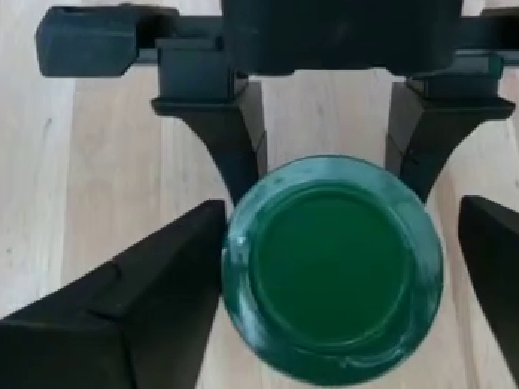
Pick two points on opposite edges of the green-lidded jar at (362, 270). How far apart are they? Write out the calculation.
Physical span ≈ 4.3 cm
Opposite edges: (221, 270), (443, 270)
Apparent span = 443 - 221 = 222 px
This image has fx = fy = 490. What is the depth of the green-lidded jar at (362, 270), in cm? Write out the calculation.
Depth = focal length × physical span / apparent span = 490 × 4.3 / 222 = 9.5 cm
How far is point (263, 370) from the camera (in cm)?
22.2
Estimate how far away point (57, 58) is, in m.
0.142
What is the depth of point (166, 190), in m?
0.246
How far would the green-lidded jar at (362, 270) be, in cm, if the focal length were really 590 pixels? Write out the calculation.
Depth = focal length × physical span / apparent span = 590 × 4.3 / 222 = 11.4 cm
